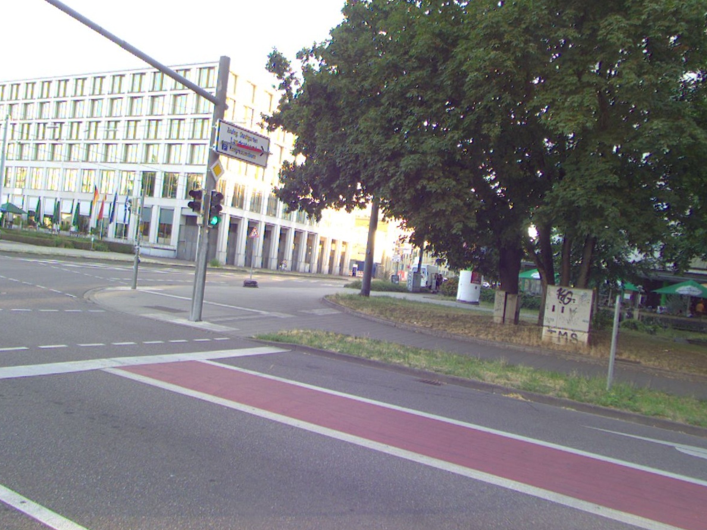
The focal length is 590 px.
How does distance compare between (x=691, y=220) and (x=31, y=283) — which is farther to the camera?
(x=31, y=283)

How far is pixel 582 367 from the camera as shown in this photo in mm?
14038

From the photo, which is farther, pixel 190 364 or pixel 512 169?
pixel 512 169

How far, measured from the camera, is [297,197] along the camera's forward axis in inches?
759

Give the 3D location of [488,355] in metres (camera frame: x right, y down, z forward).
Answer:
(3.18, 2.08, 14.30)

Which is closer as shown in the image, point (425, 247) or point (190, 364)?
point (190, 364)

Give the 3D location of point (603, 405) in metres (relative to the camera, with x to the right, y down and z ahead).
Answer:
(3.93, 2.15, 9.68)

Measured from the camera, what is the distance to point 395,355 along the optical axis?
39.8 ft

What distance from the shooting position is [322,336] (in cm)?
1390

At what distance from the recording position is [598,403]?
9760 mm

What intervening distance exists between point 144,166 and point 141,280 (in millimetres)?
51400

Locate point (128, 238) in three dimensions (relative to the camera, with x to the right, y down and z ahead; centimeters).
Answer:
(-2883, -334, 7283)

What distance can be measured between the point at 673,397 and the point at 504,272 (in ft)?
36.0

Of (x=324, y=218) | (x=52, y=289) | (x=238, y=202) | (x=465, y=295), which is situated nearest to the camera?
(x=52, y=289)

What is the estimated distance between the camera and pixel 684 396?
11.6 m

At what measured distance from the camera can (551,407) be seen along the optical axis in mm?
9576

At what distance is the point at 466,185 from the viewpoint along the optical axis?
14470 mm

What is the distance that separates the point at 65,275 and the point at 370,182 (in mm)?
13343

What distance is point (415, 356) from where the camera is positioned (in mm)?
12746

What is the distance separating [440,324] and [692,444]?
10536 millimetres

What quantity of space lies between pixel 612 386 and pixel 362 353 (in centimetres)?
447

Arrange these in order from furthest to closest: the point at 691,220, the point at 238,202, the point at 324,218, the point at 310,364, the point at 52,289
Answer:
the point at 238,202
the point at 324,218
the point at 52,289
the point at 691,220
the point at 310,364

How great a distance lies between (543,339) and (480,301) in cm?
2159
